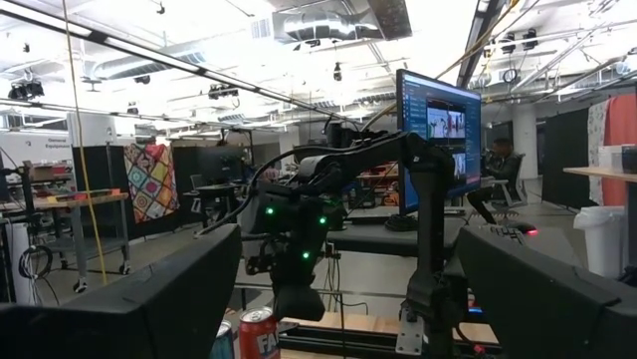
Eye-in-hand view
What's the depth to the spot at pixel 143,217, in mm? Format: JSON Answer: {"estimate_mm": 5341}
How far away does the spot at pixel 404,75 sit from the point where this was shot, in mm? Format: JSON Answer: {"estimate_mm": 928}
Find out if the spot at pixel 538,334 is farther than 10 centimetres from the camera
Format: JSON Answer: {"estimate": false}
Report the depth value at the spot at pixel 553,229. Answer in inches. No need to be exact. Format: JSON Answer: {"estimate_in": 49}
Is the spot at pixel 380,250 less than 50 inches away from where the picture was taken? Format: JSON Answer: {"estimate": true}
